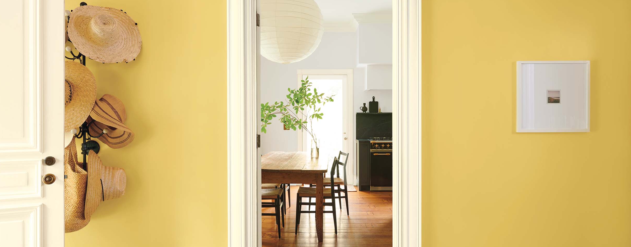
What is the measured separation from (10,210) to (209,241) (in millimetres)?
865

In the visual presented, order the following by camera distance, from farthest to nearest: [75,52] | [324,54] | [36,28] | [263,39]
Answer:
[324,54], [263,39], [75,52], [36,28]

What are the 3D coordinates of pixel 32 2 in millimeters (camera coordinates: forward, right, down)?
(1265, -1189, -505)

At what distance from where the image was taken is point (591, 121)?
1721mm

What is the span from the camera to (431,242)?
5.66ft

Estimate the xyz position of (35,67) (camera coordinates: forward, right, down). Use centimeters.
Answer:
(126, -118, -23)

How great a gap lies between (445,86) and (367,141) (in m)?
3.42

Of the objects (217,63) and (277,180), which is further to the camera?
(277,180)

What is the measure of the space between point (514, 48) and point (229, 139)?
1.68 metres

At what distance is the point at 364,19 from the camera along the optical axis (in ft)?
16.1

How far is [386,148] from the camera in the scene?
16.3ft

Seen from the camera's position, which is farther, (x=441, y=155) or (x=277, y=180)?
(x=277, y=180)

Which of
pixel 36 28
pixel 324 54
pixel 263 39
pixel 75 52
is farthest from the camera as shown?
pixel 324 54

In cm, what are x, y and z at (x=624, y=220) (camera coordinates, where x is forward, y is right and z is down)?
(172, 174, 55)

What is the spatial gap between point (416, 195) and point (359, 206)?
8.41 ft

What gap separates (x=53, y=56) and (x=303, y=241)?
7.98ft

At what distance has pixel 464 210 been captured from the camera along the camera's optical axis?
172 centimetres

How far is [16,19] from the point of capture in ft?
4.08

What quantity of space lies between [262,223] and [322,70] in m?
3.04

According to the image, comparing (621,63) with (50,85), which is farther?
(621,63)

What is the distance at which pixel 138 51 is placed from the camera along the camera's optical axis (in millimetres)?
1645

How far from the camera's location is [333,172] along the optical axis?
313 cm

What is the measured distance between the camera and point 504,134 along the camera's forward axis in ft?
5.64
